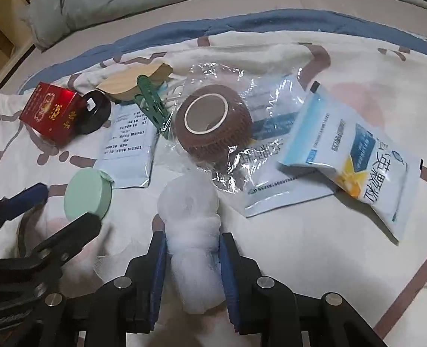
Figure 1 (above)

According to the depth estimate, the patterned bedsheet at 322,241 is 11.3 cm from the camera.
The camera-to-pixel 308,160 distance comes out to 11.8 cm.
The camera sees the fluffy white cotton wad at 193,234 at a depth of 11.2 cm.
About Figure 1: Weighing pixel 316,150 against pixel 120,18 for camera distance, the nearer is pixel 316,150.
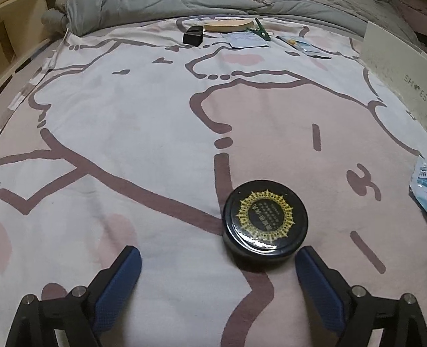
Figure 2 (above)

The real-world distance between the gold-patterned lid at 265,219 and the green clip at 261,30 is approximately 36.9 cm.
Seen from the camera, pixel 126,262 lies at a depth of 8.8 cm.
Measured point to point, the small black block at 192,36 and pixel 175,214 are 31.6 cm apart.
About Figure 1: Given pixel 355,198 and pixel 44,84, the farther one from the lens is pixel 44,84.
